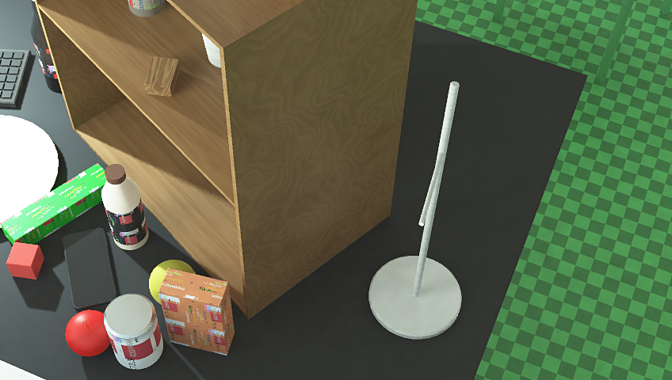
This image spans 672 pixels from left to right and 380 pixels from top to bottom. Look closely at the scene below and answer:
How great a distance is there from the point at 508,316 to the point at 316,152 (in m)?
1.31

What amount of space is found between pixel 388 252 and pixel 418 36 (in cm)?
49.7

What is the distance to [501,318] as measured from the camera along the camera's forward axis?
2525 mm

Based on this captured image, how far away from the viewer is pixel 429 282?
1592 mm

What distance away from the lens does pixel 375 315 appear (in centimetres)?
156.2

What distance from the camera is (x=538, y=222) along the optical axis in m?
2.70

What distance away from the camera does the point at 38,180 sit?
1690 mm

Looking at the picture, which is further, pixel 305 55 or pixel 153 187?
pixel 153 187

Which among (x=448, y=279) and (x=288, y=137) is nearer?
(x=288, y=137)

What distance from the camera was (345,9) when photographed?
3.857 ft

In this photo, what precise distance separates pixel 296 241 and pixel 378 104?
0.25m

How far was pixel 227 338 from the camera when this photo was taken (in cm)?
149.6

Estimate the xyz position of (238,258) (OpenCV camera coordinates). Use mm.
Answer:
(-157, 111, 1615)

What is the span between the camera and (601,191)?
2763 mm

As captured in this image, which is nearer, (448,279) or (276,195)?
(276,195)

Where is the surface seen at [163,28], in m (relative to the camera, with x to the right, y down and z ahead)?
(-0.257, -0.241, 1.491)

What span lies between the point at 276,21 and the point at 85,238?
2.253 ft
